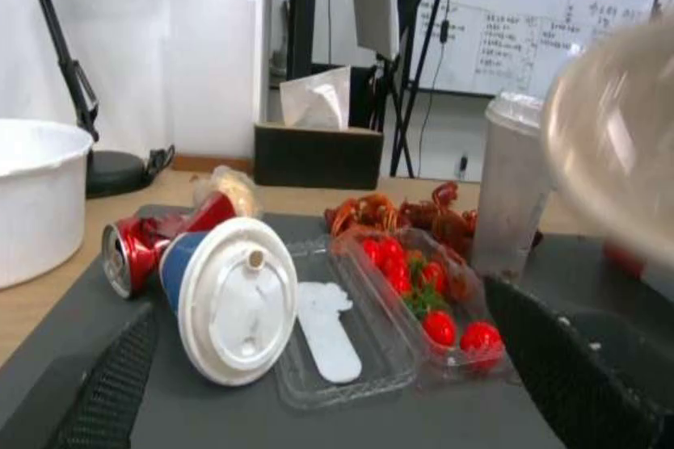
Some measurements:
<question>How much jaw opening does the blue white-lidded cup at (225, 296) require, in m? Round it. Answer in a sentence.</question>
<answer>Width-wise, the blue white-lidded cup at (225, 296) comes in at 0.09 meters.</answer>
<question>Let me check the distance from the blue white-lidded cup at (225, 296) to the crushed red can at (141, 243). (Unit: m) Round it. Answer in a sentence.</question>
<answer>The crushed red can at (141, 243) lies at a distance from the blue white-lidded cup at (225, 296) of about 0.14 meters.</answer>
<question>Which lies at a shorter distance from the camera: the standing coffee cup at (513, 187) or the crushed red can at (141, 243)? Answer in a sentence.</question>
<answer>From the camera's viewpoint, the closer of the standing coffee cup at (513, 187) and the crushed red can at (141, 243) is the crushed red can.</answer>
